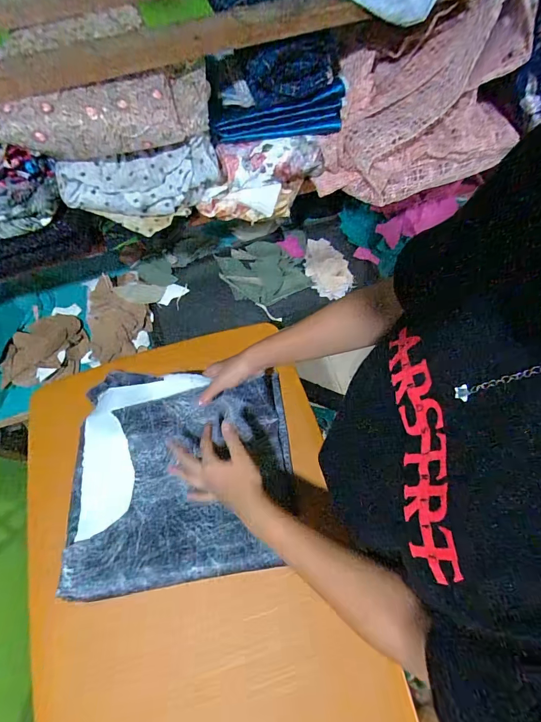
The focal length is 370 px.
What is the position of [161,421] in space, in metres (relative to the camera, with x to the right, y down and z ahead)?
(-0.180, 0.101, 0.618)

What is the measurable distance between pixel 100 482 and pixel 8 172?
0.462m

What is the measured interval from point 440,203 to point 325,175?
0.388m

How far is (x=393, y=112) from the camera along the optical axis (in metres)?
0.538

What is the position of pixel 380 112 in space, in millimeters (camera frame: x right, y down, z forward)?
(162, -365, 542)

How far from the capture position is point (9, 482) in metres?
1.041

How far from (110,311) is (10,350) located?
0.211 metres

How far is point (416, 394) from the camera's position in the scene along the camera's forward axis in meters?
0.248

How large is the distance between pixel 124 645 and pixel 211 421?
0.326 metres

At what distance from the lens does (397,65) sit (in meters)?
0.541

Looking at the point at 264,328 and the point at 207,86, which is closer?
the point at 207,86

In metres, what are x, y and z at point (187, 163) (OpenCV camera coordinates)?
(-0.111, -0.266, 0.502)

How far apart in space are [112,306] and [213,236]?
0.946 feet

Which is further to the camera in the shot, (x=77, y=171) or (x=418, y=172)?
(x=418, y=172)

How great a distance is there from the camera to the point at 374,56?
0.528m

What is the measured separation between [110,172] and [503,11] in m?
0.526

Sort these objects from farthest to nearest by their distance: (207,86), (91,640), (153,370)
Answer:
(153,370) > (91,640) > (207,86)

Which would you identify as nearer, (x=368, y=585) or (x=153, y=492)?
(x=368, y=585)

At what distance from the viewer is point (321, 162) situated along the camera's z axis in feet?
1.854

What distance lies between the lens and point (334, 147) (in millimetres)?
562

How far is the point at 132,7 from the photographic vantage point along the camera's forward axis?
1.521 feet

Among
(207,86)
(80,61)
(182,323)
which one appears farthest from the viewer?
(182,323)

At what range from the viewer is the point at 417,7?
435mm
